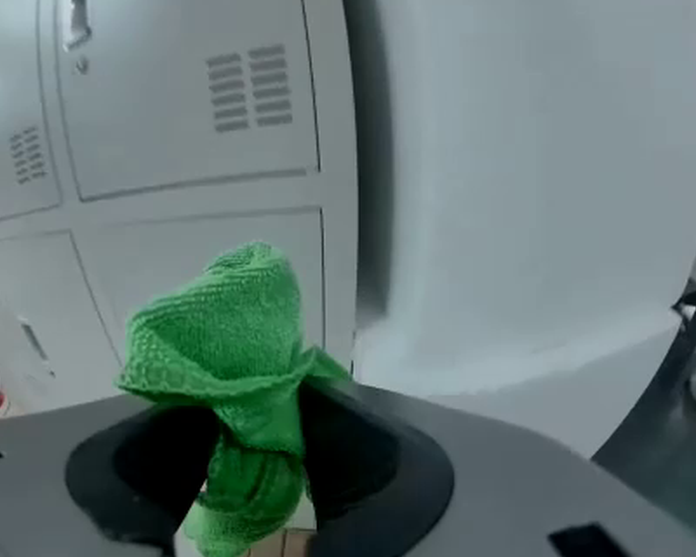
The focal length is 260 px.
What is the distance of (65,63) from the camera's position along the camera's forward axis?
0.11m

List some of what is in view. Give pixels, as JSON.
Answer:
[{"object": "bunched green cloth", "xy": [228, 350]}]

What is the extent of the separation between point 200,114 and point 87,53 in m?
0.15

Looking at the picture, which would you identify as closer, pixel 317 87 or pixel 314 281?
pixel 317 87

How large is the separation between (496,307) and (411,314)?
7.7 centimetres

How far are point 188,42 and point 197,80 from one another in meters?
0.04

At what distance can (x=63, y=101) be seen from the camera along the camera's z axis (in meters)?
0.13

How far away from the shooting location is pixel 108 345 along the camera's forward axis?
27.0cm

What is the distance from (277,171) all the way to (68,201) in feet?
0.82

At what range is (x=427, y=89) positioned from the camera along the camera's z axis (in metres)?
0.16

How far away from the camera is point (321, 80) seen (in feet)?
0.59

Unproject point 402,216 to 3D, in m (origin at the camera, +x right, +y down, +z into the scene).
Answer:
(0.049, -0.053, 0.232)

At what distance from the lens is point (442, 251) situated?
0.22m

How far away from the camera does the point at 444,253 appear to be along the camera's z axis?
22.1cm

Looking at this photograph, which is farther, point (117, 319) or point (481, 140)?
point (117, 319)

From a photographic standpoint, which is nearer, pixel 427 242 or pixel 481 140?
pixel 481 140

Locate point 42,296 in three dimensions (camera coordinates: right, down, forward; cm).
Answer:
(-43.9, 4.2, 22.1)

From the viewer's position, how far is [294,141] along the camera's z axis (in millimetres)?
198
